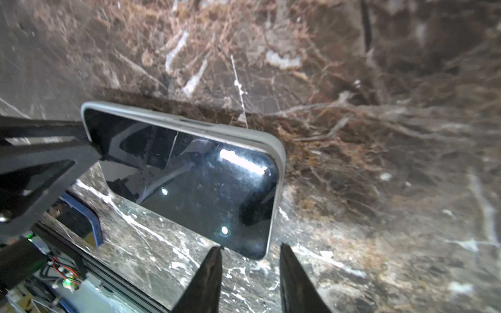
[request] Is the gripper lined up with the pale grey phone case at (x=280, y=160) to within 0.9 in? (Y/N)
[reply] N.
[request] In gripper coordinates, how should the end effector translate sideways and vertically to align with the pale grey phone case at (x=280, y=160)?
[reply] 1.5 cm right, 4.9 cm up.
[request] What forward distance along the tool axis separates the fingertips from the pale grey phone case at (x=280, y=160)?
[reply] Approx. 1.1 cm.
